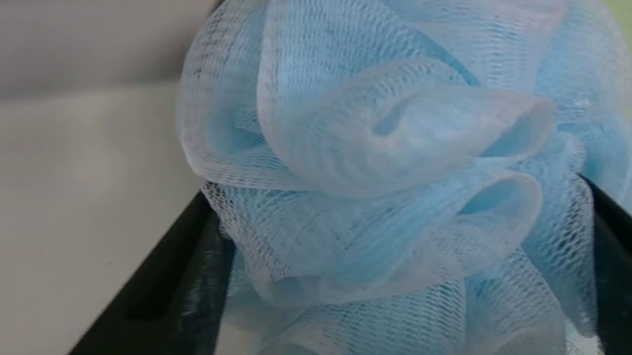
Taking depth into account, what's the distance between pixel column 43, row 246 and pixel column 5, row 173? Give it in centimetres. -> Around 3.2cm
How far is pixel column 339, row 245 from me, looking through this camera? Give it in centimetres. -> Around 8.7cm
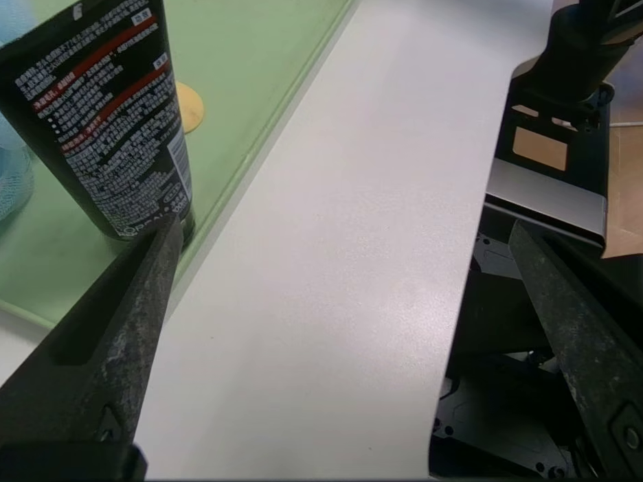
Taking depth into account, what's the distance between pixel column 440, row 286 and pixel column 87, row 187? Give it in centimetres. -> Around 18.7cm
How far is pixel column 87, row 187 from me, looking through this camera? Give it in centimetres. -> Around 16.0cm
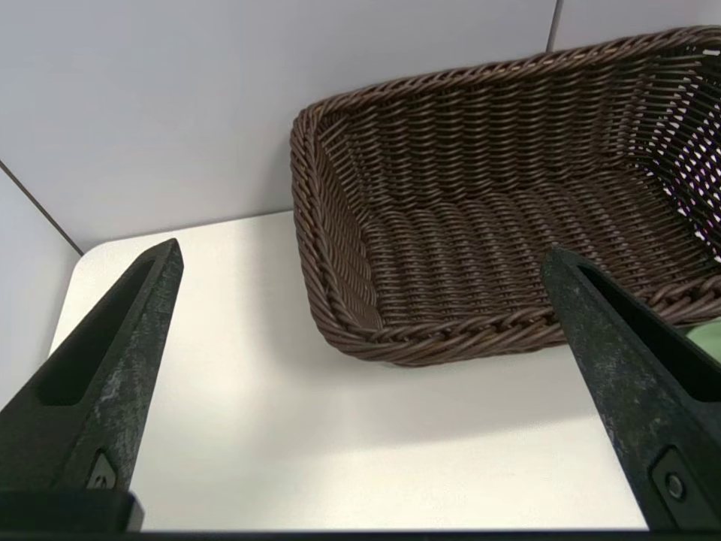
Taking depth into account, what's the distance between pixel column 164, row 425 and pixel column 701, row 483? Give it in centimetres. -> Around 31.5cm
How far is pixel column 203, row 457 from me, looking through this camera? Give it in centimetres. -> Around 30.4cm
